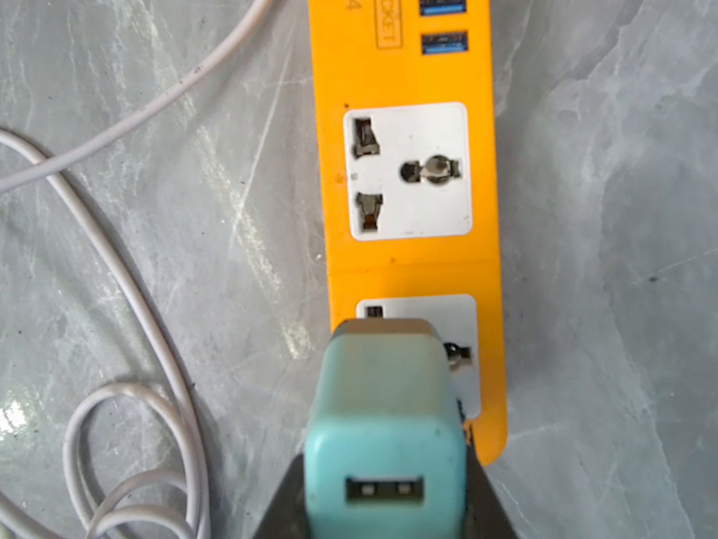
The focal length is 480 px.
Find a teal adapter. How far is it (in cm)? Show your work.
Location: (383, 435)
Edges: (304, 481), (465, 481)
Size in the image = 465 - 304 = 161 px
Physical size ≈ 2.6 cm
Depth = focal length * physical size / size in the image = 480 * 2.6 / 161 = 7.8 cm
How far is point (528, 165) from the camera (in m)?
0.160
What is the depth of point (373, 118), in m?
0.131
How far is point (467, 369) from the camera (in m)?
0.135
